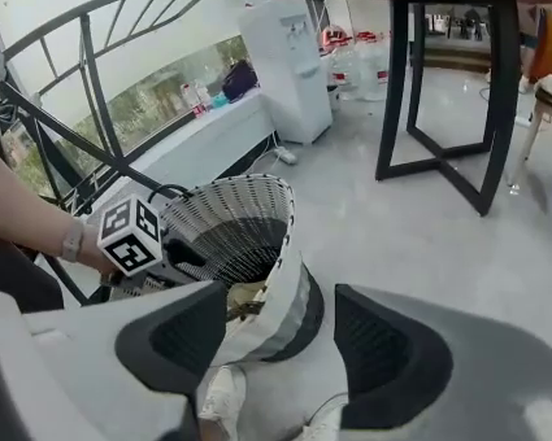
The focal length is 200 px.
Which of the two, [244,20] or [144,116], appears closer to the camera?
[244,20]

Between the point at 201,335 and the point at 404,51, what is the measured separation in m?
0.766

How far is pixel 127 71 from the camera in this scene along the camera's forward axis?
0.754 meters

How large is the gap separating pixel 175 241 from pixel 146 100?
3.736 feet

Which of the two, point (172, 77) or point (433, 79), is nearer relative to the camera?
point (172, 77)

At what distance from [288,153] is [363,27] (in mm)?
1633

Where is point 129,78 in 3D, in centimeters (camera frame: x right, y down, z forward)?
(-84.8, -76.6, 77.9)

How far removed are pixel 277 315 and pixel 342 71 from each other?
5.681ft

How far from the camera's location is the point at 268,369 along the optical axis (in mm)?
515

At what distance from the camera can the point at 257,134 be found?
116.0cm

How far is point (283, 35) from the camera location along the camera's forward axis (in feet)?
2.246

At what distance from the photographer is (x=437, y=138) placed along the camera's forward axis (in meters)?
0.839

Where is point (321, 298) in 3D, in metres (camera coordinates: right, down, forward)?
(0.136, 0.243, 0.583)

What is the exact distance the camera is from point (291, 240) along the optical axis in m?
0.292

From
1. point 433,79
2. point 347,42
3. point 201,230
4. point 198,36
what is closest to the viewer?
point 201,230

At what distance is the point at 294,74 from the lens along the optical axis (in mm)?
829

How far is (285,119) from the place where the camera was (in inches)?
43.70
